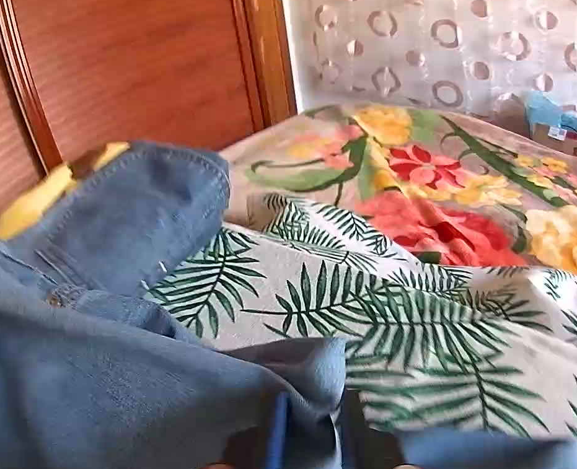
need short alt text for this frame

Denim on patterned bedding

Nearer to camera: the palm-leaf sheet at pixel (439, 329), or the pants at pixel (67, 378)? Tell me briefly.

That's the pants.

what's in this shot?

Blue denim clothing lies on a white fabric with green leaves, with a floral cloth, a brown wooden panel and a circle-patterned backdrop behind it.

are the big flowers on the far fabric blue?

No, they're red and yellow.

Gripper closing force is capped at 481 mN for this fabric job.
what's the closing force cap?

The closing force is capped at 481 mN.

